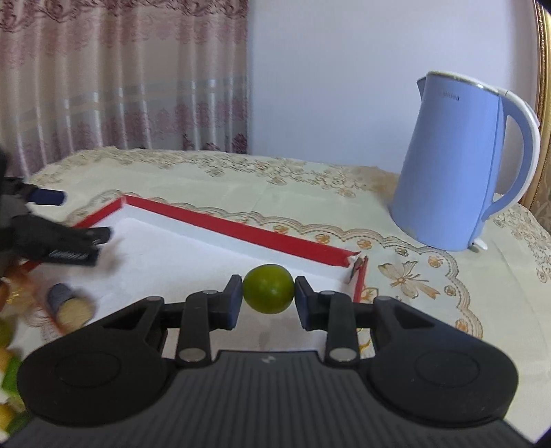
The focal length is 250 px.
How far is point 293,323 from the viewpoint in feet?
0.658

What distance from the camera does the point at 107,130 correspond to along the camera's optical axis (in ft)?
2.683

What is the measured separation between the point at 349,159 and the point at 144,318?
3.588ft

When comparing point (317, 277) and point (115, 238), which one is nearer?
point (317, 277)

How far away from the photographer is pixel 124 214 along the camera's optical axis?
1.068 feet

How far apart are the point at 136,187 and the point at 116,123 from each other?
25.74 inches

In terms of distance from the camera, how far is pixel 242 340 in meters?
0.186

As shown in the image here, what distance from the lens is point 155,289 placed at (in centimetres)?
22.4

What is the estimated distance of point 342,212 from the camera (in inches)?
14.36

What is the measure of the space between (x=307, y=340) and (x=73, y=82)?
104.8 centimetres

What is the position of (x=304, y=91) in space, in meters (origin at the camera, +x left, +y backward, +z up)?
(-0.163, -1.030, 0.559)

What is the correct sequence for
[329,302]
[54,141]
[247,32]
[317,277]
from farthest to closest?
[247,32] → [54,141] → [317,277] → [329,302]

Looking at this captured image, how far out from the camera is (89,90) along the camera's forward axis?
0.677 m

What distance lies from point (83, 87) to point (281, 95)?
861mm

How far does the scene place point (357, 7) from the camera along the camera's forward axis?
0.709 metres

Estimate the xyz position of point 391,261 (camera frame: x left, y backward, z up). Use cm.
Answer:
(-14.5, -27.4, -5.0)

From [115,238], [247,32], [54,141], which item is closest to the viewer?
[115,238]

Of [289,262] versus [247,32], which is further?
[247,32]

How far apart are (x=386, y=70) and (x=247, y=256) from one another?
3.036 feet

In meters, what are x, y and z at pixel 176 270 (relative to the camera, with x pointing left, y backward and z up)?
(0.093, -0.248, -0.053)

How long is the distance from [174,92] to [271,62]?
0.471 m

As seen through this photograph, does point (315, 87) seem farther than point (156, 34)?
Yes

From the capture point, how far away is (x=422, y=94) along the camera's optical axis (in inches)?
11.60
